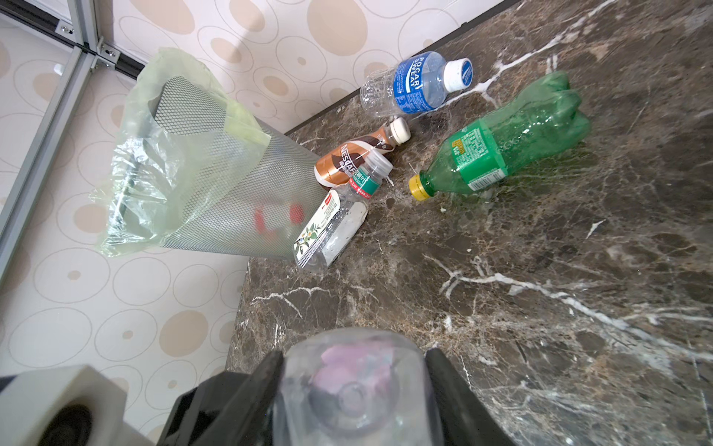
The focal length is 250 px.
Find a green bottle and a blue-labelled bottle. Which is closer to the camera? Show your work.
Green bottle: at (538, 126), depth ≈ 20.4 cm
Blue-labelled bottle: at (407, 89), depth ≈ 32.1 cm
Comparison: 20.4 < 32.1
Closer: green bottle
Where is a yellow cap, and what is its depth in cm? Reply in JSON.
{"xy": [419, 192], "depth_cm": 28.8}
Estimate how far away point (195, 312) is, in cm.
65.4
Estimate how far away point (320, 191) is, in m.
0.440
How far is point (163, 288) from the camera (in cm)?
61.1
